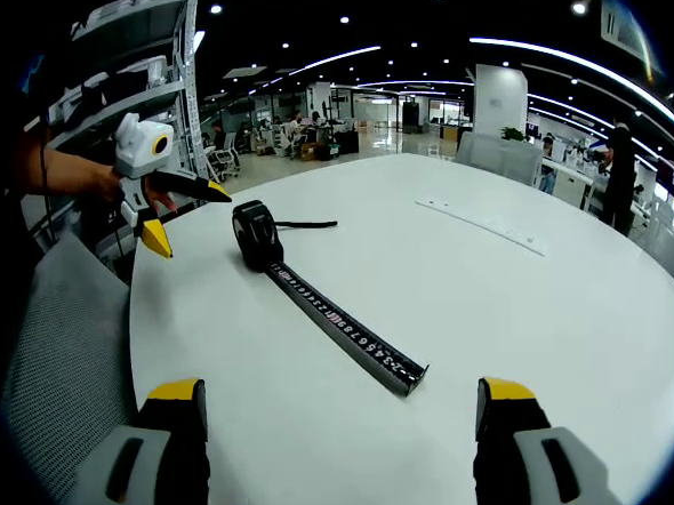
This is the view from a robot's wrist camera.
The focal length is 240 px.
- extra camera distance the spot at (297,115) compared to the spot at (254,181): 162.7 centimetres.
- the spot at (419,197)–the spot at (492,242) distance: 23.2 centimetres.
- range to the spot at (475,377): 17.1 centimetres.
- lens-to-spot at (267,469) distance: 11.8 centimetres.
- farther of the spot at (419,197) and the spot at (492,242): The spot at (419,197).
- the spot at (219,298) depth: 28.3 centimetres.
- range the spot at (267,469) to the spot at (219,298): 21.6 centimetres.
